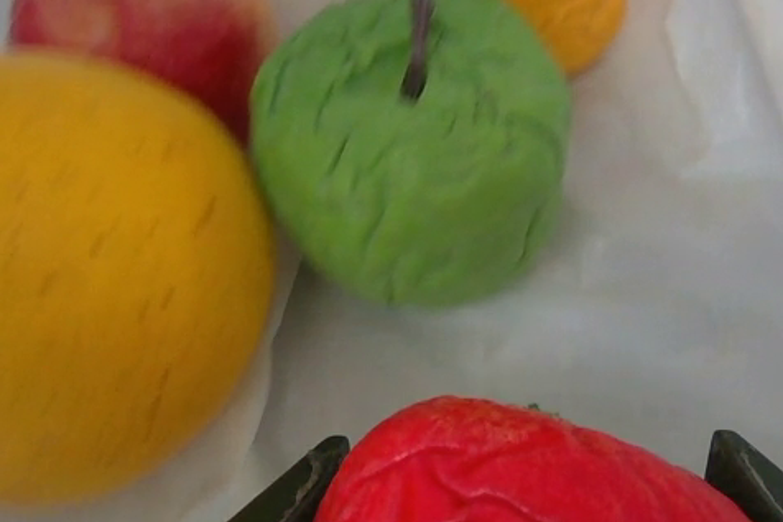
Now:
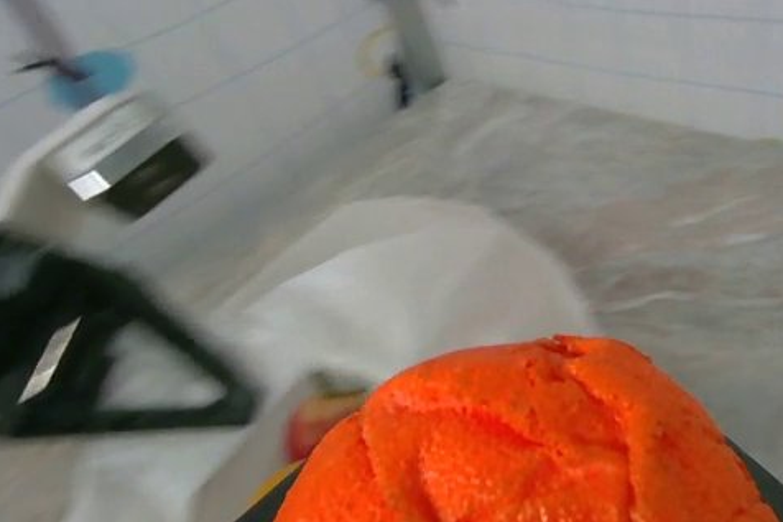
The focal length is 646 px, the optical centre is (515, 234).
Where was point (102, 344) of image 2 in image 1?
out of view
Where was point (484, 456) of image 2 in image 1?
moved
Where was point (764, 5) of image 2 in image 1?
out of view
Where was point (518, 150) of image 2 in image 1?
out of view
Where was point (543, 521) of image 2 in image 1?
moved
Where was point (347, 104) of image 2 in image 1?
out of view
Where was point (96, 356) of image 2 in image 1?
out of view
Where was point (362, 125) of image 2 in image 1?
out of view
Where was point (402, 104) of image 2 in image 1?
out of view
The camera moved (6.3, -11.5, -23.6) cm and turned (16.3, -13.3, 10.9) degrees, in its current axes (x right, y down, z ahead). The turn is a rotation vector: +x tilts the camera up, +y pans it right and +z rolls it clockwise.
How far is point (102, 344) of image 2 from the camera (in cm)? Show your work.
Same point in image 1: out of view, so can't triangulate
Depth ≈ 23.3 cm
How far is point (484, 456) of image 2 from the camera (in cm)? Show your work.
Same point in image 1: it moved, so can't triangulate
Depth ≈ 7.0 cm
